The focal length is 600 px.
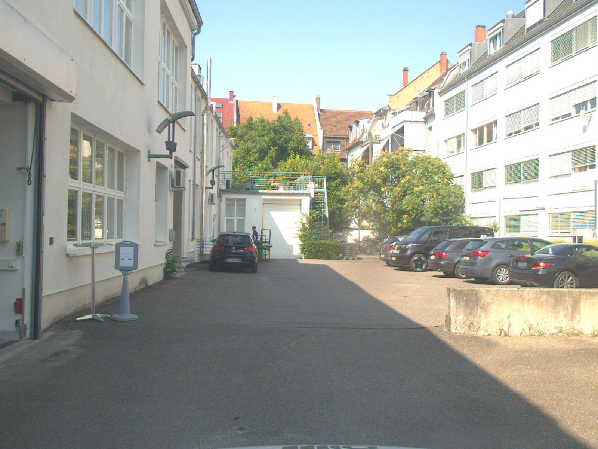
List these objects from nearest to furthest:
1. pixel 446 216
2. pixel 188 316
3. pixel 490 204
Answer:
pixel 188 316 < pixel 490 204 < pixel 446 216

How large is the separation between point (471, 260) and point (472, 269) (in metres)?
0.39

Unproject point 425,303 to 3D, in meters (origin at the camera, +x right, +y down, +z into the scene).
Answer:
(2.82, 1.69, 13.49)

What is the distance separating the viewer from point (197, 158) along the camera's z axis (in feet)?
91.1

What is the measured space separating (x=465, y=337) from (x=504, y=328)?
0.74 m

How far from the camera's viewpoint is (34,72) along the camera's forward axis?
7183mm

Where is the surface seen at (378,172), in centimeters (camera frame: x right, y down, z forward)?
(589, -370, 4490)

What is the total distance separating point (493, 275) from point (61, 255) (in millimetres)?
13784

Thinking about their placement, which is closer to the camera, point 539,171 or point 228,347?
point 228,347

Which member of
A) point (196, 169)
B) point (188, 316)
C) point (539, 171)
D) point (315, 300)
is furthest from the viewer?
point (539, 171)

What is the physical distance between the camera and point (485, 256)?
18838 millimetres

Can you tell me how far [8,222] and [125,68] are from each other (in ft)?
17.5

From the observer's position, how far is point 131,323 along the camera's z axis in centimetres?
902

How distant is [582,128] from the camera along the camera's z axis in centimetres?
3091

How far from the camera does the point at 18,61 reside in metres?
6.70

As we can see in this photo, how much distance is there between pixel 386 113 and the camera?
6454cm

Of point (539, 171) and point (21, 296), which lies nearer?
point (21, 296)

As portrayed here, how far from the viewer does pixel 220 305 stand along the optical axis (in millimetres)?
11833

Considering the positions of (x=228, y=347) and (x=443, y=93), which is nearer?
(x=228, y=347)

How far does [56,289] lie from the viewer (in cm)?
896

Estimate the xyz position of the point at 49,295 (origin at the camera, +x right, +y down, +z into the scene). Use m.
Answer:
(-3.61, 0.97, 8.73)

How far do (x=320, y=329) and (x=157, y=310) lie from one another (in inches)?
128

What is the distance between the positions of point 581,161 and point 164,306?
88.8 feet
